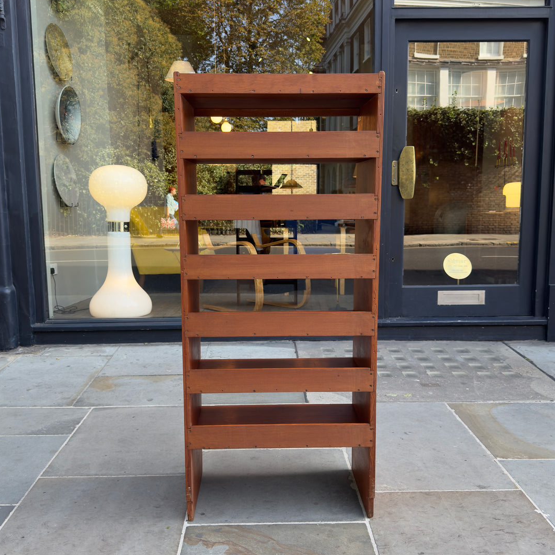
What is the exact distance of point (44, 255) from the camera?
5192mm

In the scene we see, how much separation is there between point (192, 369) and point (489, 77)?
4229 millimetres

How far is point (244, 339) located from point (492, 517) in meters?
3.30

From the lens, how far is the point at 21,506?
2.50 meters

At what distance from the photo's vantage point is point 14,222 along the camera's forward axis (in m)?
4.99

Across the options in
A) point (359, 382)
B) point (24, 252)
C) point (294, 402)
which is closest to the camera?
point (359, 382)

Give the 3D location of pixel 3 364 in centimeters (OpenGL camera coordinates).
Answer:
(-221, -70, -461)

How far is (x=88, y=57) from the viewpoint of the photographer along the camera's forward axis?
6017 millimetres

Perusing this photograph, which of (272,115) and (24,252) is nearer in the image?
(272,115)

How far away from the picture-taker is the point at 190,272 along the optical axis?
2328mm

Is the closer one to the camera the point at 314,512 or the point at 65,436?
the point at 314,512

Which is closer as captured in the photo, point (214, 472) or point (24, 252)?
point (214, 472)

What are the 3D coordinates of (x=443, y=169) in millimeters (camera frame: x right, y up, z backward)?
(1532, 999, -5292)

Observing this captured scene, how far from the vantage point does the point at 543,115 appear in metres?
5.16

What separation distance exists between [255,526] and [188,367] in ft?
2.31

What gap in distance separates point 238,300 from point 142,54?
2.83 m

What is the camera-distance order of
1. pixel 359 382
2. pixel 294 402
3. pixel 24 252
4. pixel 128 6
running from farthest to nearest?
1. pixel 128 6
2. pixel 24 252
3. pixel 294 402
4. pixel 359 382

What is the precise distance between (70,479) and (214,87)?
193cm

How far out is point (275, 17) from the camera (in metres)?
5.36

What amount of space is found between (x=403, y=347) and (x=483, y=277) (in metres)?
1.07

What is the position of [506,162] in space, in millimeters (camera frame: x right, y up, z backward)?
(2120, 1058, -5301)

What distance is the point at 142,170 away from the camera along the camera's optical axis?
19.2 ft

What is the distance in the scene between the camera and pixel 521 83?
5.18 m
